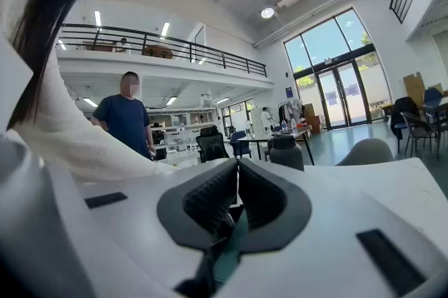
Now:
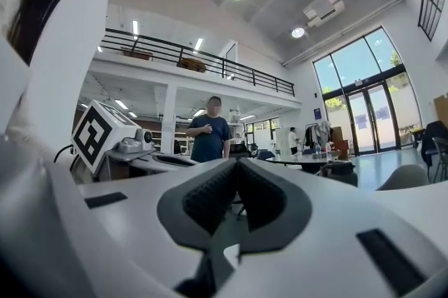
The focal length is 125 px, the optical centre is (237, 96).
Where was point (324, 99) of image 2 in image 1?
[295, 78]
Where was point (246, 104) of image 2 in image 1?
[218, 88]
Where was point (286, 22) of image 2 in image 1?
[256, 3]
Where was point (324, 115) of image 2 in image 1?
[295, 93]
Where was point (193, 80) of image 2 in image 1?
[161, 67]
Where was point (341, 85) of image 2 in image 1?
[311, 64]
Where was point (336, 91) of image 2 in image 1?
[306, 70]
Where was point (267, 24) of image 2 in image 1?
[236, 5]
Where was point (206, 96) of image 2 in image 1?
[175, 82]
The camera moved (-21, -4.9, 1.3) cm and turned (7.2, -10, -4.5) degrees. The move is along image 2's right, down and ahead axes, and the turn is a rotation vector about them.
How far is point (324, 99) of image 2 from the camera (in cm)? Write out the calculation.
In image 1: (295, 78)
Lens distortion: too large to triangulate
Estimated depth ≈ 437.4 cm
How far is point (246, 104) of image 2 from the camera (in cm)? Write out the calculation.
In image 1: (218, 88)
Lens distortion: small
Without the rotation = (218, 88) rotated by (-7.2, 10, 4.5) degrees = (240, 103)
Parallax in x = 240 − 246 = -6 px, too small to triangulate
Estimated depth ≈ 440.0 cm
